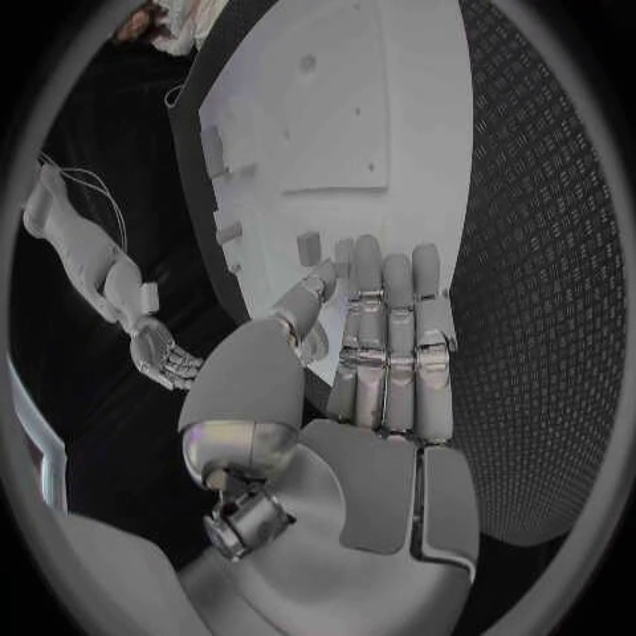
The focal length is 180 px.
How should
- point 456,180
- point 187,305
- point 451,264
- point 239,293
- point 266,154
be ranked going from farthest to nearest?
1. point 187,305
2. point 239,293
3. point 266,154
4. point 451,264
5. point 456,180

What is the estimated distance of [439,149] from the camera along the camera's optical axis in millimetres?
72

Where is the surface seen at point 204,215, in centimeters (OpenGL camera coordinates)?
(-30.2, 21.1, -37.5)

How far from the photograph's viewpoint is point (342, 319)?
19.3 cm

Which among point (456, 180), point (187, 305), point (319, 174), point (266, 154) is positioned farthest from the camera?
point (187, 305)

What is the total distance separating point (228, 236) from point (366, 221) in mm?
192

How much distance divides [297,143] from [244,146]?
0.088 m

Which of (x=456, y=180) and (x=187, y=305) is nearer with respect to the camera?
(x=456, y=180)

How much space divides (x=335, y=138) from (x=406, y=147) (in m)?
0.048

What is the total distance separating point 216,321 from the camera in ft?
3.744

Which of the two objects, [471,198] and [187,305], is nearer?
[471,198]

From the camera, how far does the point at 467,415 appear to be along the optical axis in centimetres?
13.1

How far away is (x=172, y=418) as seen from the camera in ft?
2.211

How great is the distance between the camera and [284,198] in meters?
0.169

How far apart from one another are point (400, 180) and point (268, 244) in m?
0.174

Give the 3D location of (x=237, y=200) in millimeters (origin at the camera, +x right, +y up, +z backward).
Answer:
(-125, 140, -229)

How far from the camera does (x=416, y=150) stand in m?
0.081

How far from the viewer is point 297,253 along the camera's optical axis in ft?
0.614

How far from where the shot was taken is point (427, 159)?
0.261 ft

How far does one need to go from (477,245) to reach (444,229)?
0.024 metres

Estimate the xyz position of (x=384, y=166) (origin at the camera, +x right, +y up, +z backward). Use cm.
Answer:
(3.9, 7.5, -9.2)

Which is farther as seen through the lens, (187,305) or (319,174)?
(187,305)

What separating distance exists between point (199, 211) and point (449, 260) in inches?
21.96
